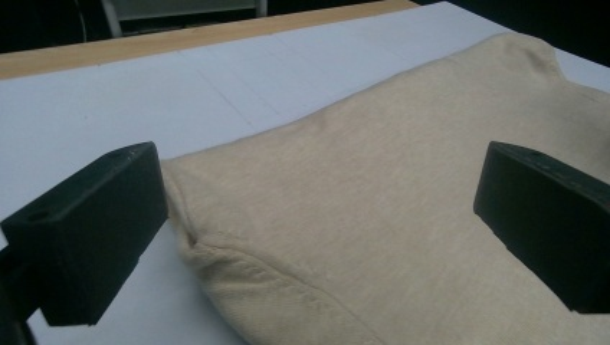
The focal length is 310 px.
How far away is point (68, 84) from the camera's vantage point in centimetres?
27.6

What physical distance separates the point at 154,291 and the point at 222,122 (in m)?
0.146

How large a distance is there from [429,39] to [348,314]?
442 mm

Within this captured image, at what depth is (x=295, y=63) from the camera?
353mm

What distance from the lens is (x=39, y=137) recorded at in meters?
0.225

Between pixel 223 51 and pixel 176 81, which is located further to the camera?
pixel 223 51

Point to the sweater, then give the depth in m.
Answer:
(360, 189), 0.197 m

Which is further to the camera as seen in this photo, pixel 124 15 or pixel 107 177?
pixel 124 15

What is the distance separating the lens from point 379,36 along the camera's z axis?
0.445 meters

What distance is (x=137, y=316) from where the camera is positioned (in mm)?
149

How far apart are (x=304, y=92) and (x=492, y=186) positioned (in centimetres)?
24.8

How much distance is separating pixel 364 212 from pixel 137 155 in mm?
137

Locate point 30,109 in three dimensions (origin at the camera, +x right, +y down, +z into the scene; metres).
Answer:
(-0.217, -0.050, 0.245)

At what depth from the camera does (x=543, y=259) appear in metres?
0.069

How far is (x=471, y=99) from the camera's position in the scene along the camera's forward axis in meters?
0.291

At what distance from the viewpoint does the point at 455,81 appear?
0.303 meters

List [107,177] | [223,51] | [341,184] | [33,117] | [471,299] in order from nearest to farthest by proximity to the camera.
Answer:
[107,177] < [471,299] < [341,184] < [33,117] < [223,51]

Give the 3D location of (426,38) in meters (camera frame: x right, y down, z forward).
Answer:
(0.181, -0.202, 0.464)
